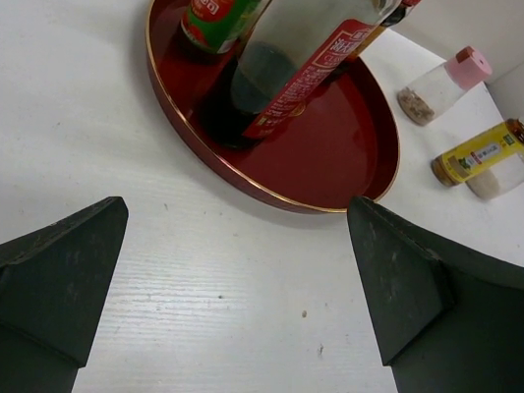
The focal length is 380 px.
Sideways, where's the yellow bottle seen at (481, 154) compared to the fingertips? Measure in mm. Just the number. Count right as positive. 283
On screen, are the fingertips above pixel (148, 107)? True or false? false
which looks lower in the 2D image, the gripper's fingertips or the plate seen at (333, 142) the gripper's fingertips
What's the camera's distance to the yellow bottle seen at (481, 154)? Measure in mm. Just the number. 452
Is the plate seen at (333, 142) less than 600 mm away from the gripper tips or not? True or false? true
